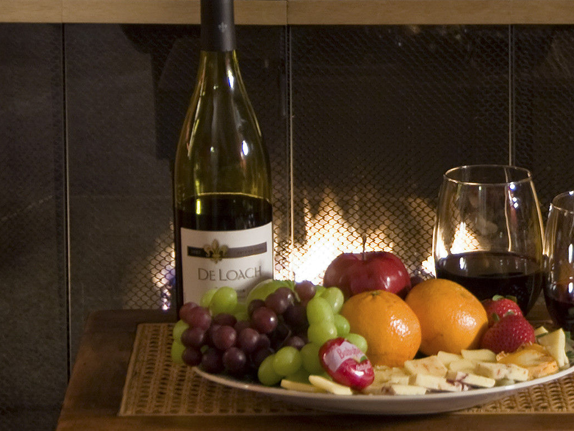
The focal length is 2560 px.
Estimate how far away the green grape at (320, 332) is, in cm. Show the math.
Edge pixels: (307, 337), (336, 328)
Physical size ≈ 2.2 cm
Size in pixels = √((336 − 307)² + (337 − 328)²) = 30 px
Depth = focal length × physical size / size in pixels = 2560 × 2.2 / 30 = 187.7 cm
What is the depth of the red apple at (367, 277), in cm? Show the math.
Edge pixels: (323, 277), (410, 277)
Physical size ≈ 6.6 cm
Size in pixels = 410 − 323 = 87 px
Depth = focal length × physical size / size in pixels = 2560 × 6.6 / 87 = 194.2 cm
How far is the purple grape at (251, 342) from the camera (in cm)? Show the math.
Edge pixels: (236, 341), (270, 341)
Physical size ≈ 2.4 cm
Size in pixels = 270 − 236 = 34 px
Depth = focal length × physical size / size in pixels = 2560 × 2.4 / 34 = 180.7 cm
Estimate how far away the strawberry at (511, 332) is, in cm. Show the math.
Edge pixels: (481, 338), (535, 338)
Physical size ≈ 4.0 cm
Size in pixels = 535 − 481 = 54 px
Depth = focal length × physical size / size in pixels = 2560 × 4.0 / 54 = 189.6 cm
